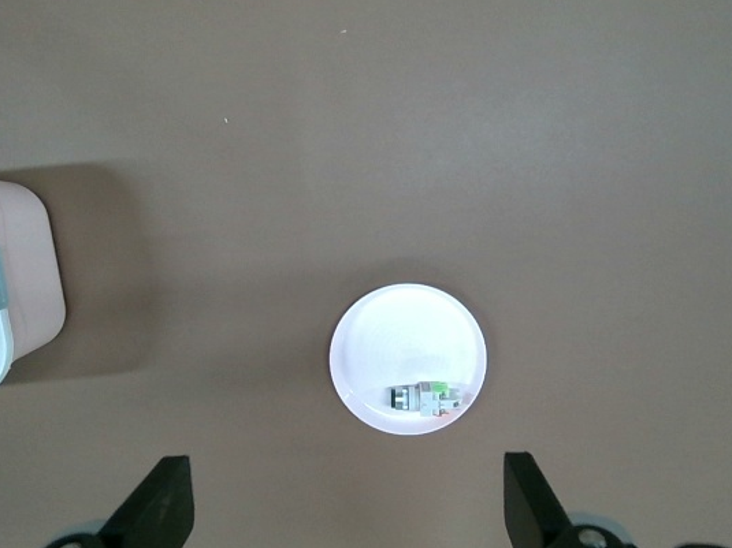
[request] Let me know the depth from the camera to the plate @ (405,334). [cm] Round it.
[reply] about 63 cm
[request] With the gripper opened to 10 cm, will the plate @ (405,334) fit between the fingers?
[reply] no
